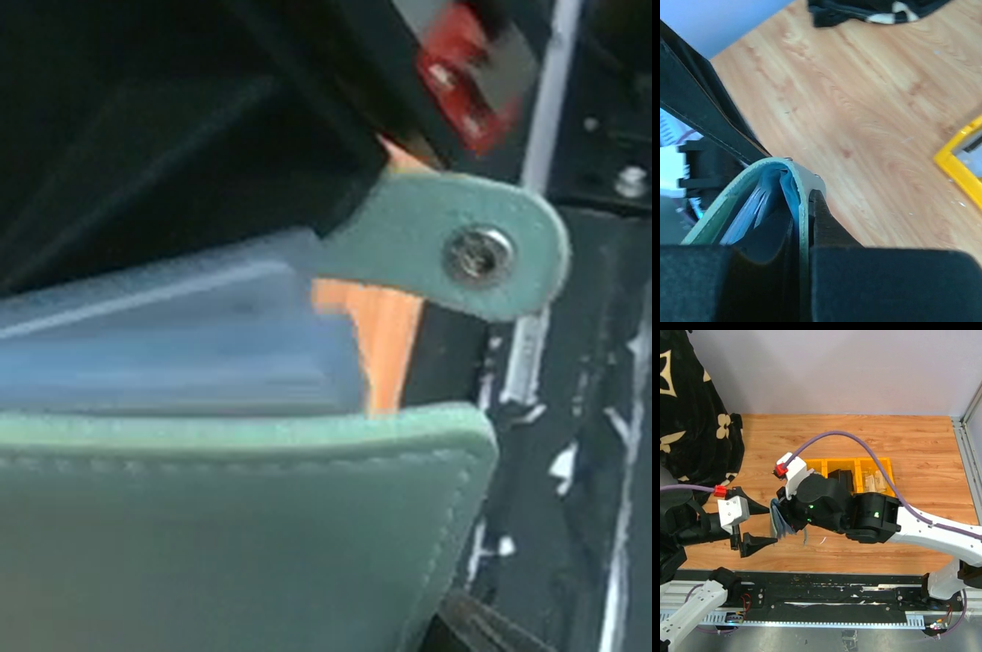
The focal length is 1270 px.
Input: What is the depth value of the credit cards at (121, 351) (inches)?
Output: approx. 4.8 in
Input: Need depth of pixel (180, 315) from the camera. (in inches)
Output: approx. 5.1 in
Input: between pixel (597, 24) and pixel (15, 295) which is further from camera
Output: pixel (597, 24)
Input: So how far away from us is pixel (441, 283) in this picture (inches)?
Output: approx. 7.5 in
